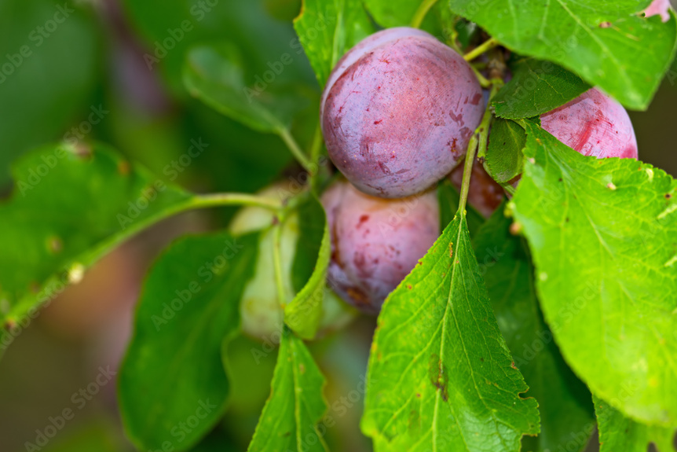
Tell me how wide the plum at (399, 112) is.
1. 1cm 2. 4cm 3. 8cm 4. 2cm
2
How far away from the viewer does the cluster of plums at (427, 140) sit?
1. 50cm 2. 35cm 3. 18cm 4. 25cm
4
Camera distance of the plum at (399, 112)?
1. 25cm 2. 11cm
1
